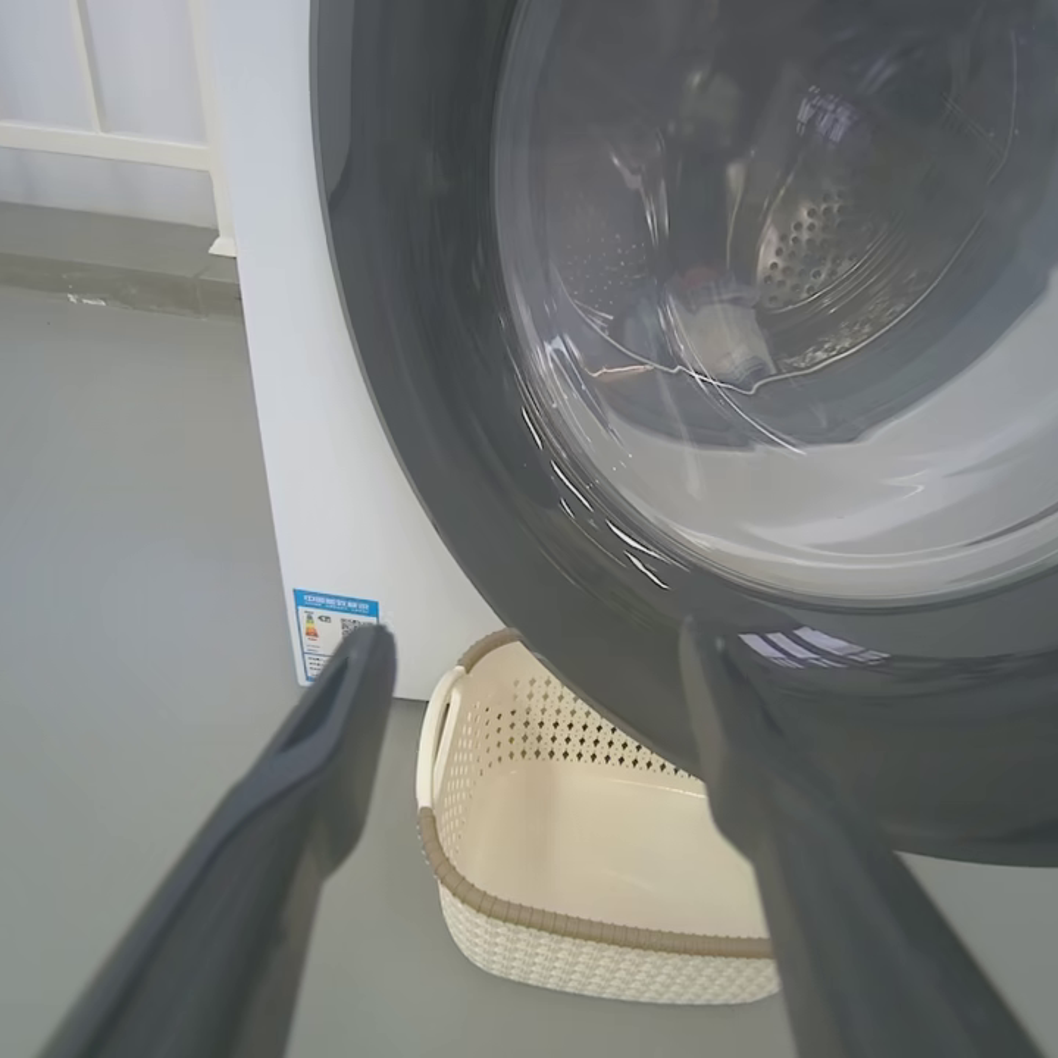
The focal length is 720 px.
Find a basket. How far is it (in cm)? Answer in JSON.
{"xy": [600, 898], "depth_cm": 50.0}
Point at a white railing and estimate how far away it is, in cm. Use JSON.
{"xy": [182, 152], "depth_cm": 99.5}
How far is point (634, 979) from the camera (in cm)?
40.0
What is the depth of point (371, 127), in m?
0.308
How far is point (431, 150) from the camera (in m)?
0.328
